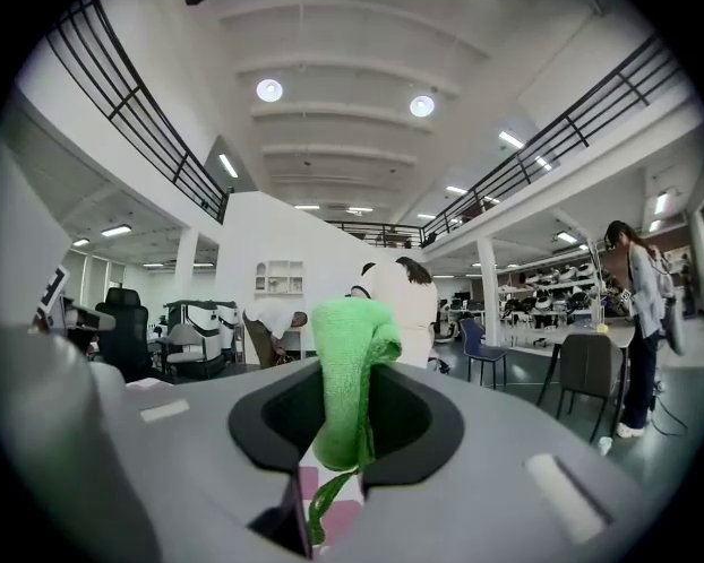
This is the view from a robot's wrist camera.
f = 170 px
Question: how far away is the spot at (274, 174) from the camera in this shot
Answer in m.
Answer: Roughly 5.680 meters

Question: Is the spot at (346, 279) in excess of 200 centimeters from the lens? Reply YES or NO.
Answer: YES

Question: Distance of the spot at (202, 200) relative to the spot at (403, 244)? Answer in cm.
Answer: Roughly 574.7 centimeters

